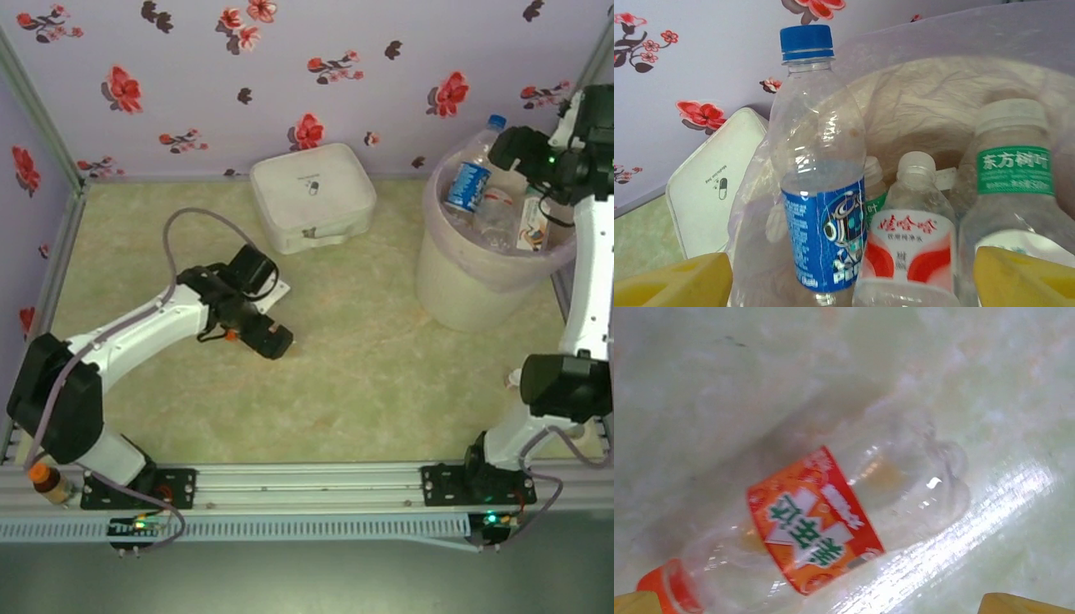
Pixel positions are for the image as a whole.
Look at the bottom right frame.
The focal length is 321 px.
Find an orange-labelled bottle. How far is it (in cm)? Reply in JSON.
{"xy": [815, 529], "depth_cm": 12.5}
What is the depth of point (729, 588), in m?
0.13
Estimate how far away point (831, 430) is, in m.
0.18
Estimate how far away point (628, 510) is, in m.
0.18
